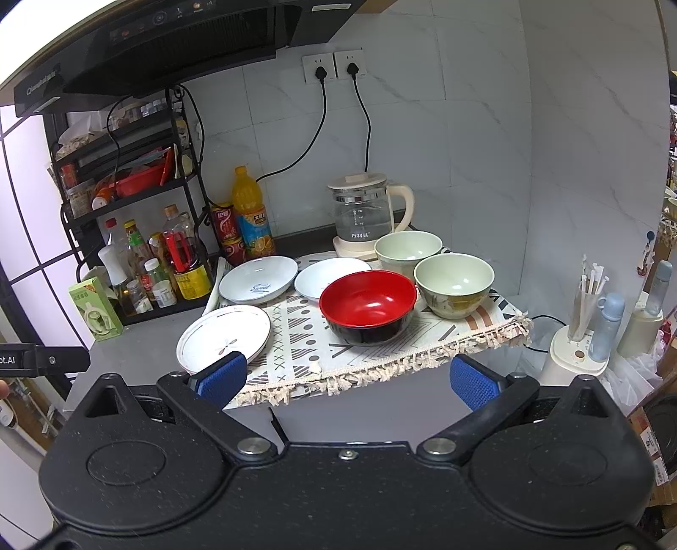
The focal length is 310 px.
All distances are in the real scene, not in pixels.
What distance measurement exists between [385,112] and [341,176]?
225mm

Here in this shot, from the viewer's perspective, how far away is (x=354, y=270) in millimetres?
718

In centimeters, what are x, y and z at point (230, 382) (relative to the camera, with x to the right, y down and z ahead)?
(-4.5, 3.9, 11.0)

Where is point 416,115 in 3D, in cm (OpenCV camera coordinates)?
(20.3, -47.6, 81.8)

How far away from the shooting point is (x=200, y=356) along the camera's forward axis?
53.8 centimetres

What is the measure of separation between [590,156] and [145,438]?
110.6 cm

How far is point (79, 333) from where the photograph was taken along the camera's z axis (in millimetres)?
880

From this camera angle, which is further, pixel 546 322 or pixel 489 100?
pixel 546 322

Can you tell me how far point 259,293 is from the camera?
710 millimetres

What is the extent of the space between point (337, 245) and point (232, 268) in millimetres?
288

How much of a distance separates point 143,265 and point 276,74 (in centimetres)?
59.7

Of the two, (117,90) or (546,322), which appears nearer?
(117,90)

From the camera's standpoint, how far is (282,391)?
483 millimetres

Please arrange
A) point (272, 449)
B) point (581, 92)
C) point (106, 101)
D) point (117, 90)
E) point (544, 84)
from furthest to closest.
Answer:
point (544, 84)
point (581, 92)
point (106, 101)
point (117, 90)
point (272, 449)

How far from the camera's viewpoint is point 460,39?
716 millimetres

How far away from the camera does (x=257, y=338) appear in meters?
0.561

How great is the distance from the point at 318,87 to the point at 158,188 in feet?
1.565

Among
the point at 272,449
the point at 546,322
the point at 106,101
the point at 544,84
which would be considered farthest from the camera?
the point at 546,322

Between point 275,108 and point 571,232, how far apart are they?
3.345 ft

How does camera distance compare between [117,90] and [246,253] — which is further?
[246,253]

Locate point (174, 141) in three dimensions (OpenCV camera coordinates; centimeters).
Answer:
(-38.2, -30.4, 57.7)

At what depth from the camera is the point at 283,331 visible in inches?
23.03

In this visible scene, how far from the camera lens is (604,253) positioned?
752mm
